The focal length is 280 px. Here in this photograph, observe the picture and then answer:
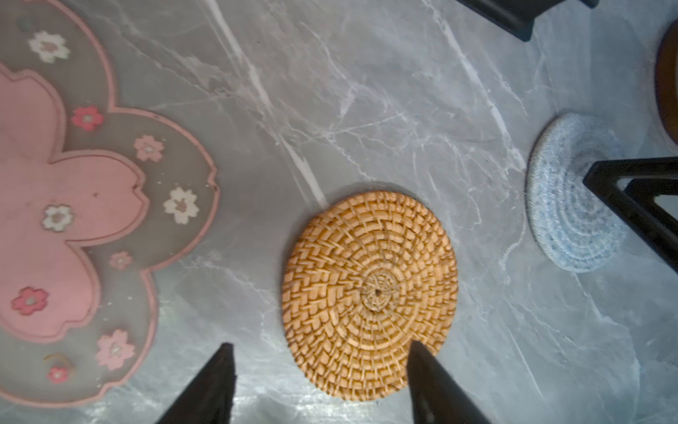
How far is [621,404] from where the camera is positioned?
0.25 metres

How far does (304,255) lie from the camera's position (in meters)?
0.14

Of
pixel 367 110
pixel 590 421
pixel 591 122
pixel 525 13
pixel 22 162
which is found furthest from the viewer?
pixel 590 421

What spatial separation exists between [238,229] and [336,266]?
0.05 metres

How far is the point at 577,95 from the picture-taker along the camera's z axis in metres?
0.21

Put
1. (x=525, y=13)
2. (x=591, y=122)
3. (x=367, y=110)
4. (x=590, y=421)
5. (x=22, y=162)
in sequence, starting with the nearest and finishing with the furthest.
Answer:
1. (x=22, y=162)
2. (x=367, y=110)
3. (x=525, y=13)
4. (x=591, y=122)
5. (x=590, y=421)

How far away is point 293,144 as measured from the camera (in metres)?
0.14

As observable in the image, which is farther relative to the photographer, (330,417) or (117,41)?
(330,417)

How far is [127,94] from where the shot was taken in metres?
0.11

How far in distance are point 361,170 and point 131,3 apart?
12.6 cm

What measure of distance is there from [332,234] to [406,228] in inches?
1.71

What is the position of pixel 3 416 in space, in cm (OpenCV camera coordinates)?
(-13.3, 7.6, 10.4)

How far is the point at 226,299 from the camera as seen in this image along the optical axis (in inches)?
5.17

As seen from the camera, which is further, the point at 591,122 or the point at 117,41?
the point at 591,122

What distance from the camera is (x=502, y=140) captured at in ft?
0.61

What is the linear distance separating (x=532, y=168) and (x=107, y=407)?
26.5 cm

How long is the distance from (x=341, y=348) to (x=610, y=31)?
0.956 ft

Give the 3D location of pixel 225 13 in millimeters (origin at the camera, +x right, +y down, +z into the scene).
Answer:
(-53, -87, 122)

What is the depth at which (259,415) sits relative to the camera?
14.1 cm

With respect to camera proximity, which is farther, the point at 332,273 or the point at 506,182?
the point at 506,182

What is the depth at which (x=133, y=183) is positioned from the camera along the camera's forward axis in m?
0.11

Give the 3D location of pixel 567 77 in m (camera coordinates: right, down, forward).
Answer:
(0.163, -0.091, 0.206)
